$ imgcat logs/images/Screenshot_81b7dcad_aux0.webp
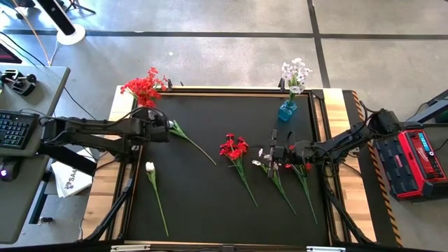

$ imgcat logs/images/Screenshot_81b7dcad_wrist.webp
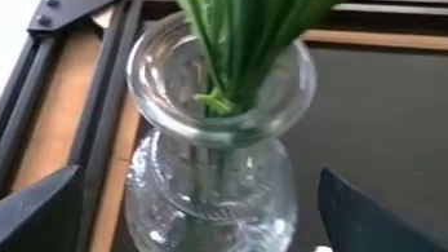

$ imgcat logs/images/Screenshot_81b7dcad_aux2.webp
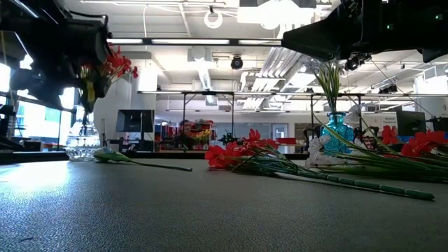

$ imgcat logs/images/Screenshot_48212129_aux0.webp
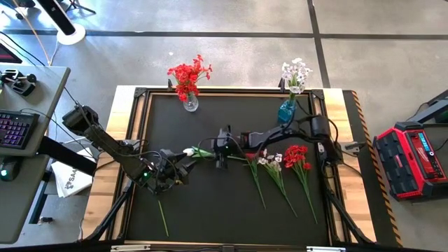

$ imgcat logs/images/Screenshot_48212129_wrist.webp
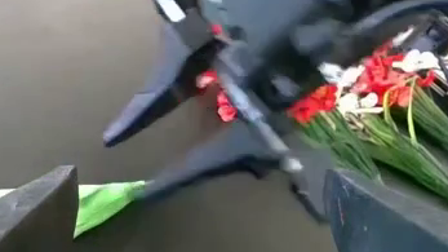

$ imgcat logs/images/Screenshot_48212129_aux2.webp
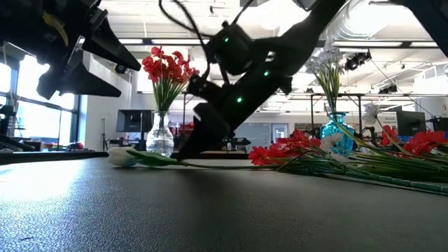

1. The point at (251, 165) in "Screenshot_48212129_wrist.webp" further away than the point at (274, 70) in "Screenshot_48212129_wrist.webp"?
Yep.
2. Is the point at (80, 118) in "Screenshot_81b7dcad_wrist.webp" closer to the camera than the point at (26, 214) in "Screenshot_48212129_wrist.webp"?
Nope.
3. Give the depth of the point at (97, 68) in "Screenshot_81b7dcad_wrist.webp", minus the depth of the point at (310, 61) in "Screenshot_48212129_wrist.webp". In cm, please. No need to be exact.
7 centimetres.
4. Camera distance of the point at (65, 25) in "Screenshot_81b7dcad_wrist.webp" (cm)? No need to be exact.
28 centimetres.
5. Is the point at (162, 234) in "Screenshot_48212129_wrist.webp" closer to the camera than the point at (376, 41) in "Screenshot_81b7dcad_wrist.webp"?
Yep.
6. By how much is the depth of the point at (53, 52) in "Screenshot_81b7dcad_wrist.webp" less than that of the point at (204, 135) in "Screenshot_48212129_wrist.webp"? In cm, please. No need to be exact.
6 centimetres.
